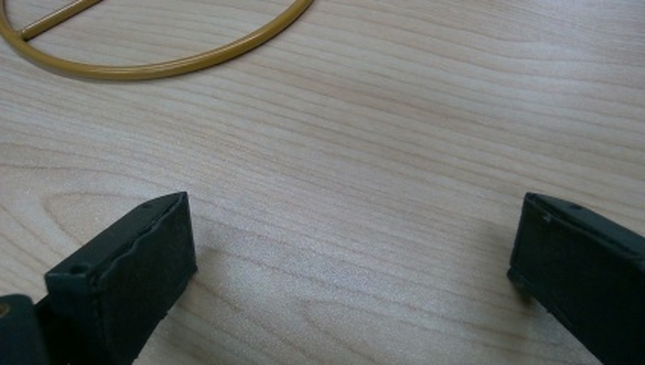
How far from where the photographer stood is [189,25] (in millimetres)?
175

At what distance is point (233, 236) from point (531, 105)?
13.8 centimetres

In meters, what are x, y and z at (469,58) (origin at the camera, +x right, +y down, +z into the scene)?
(0.069, -0.058, 0.155)

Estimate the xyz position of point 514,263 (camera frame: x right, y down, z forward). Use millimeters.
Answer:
(53, 22, 90)

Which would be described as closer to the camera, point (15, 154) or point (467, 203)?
point (467, 203)

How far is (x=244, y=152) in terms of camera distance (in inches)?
5.57

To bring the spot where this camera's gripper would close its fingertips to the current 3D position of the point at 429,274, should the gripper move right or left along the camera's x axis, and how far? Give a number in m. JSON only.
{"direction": "right", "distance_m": 0.029}

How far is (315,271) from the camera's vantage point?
12.0cm

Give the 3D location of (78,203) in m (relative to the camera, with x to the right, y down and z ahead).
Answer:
(-0.101, 0.009, 0.137)

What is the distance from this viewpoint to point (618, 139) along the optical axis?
0.137m

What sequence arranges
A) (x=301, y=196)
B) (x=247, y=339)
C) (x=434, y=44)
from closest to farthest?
(x=247, y=339)
(x=301, y=196)
(x=434, y=44)

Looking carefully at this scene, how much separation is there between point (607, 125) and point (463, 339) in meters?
0.111

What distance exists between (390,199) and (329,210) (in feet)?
0.079

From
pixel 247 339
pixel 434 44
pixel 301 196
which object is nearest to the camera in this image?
pixel 247 339

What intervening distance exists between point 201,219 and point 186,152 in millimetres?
33

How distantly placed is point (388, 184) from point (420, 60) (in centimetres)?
6.7

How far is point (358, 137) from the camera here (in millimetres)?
141

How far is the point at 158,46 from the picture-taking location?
0.556 ft

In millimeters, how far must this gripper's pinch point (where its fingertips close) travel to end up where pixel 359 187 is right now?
21

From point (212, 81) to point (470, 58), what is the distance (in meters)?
0.123

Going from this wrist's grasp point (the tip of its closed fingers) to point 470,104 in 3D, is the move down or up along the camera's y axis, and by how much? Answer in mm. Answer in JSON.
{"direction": "up", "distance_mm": 41}

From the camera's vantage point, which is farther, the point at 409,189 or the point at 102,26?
the point at 102,26

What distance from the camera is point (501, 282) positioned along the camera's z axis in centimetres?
11.4

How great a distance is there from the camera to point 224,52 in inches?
6.30

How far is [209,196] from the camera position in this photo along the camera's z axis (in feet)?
0.440

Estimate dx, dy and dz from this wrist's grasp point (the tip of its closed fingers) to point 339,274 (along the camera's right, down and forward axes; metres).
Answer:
(-0.002, 0.027, 0.006)
